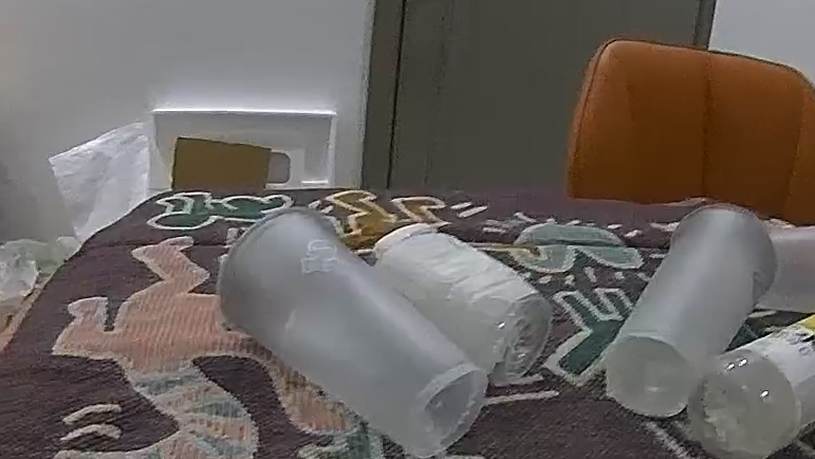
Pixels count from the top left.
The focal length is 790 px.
Camera-to-frosted cup at (313, 303) range?

15.9 inches

Edge to edge, how wide is the frosted cup at (313, 303)?

2.5 inches

